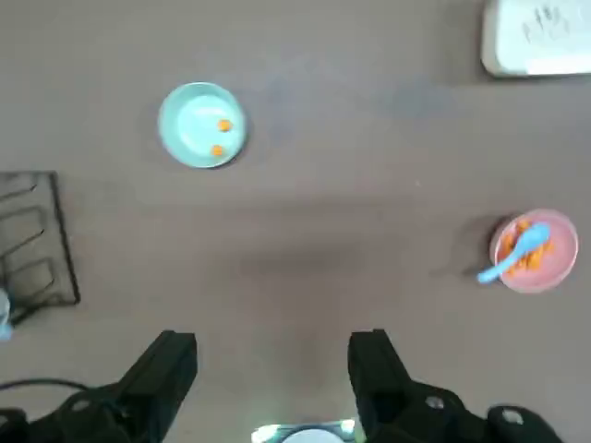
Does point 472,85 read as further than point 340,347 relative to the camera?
No

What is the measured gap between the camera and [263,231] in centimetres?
60.0

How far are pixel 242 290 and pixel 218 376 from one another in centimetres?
18.3

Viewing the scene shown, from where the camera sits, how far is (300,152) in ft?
1.87

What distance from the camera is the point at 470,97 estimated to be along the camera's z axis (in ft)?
1.83

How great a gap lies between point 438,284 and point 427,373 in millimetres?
186

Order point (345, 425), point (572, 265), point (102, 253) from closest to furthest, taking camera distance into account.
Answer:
point (102, 253) < point (572, 265) < point (345, 425)

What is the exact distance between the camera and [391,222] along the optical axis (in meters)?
0.61

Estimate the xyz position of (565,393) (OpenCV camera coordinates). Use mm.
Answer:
(536, 338, 711)

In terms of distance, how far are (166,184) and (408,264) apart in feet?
1.41

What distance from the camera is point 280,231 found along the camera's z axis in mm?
601

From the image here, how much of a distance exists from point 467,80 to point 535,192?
0.739 ft

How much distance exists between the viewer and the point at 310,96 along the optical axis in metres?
0.55

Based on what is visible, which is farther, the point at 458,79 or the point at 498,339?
the point at 498,339

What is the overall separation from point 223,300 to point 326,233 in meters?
0.22

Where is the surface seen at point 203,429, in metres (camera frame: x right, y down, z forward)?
(-0.187, 0.404, 0.699)

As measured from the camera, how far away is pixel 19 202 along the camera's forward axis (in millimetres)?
569

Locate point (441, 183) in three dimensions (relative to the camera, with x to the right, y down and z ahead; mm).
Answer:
(238, -70, 592)

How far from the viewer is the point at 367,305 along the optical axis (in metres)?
0.64

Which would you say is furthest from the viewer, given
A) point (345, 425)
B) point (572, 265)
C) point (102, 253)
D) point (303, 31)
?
point (345, 425)

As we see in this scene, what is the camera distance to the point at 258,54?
53.1 centimetres

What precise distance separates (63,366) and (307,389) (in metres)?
0.45

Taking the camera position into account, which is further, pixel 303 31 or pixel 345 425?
pixel 345 425
